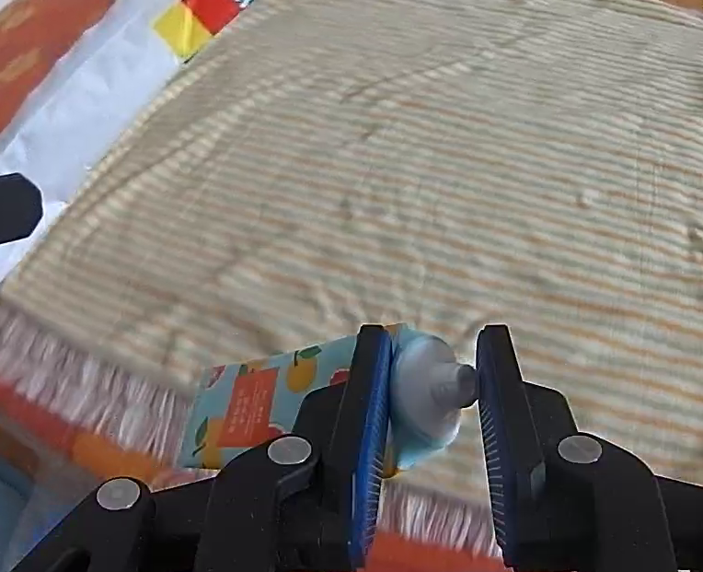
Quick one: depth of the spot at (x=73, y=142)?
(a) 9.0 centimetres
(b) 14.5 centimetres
(b) 14.5 centimetres
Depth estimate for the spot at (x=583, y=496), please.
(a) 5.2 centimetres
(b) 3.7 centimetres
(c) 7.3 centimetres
(c) 7.3 centimetres
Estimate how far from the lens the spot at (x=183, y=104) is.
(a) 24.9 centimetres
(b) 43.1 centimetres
(b) 43.1 centimetres
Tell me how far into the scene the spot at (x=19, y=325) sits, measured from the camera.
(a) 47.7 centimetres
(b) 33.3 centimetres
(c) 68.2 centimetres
(b) 33.3 centimetres
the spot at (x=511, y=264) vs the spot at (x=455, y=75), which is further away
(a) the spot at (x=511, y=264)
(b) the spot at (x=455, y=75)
(b) the spot at (x=455, y=75)
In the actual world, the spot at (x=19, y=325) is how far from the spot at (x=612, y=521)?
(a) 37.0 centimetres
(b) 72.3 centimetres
(a) 37.0 centimetres
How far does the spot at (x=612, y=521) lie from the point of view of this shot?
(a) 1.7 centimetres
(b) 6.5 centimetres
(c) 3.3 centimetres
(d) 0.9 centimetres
(b) 6.5 centimetres
